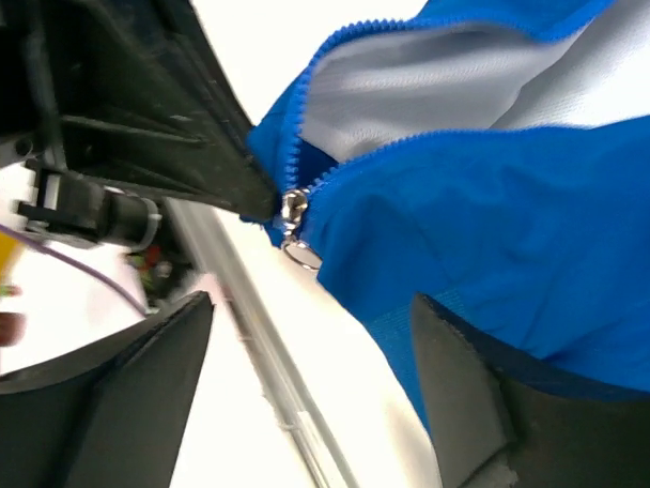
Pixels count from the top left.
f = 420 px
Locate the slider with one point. (294, 209)
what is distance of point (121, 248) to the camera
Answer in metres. 0.587 m.
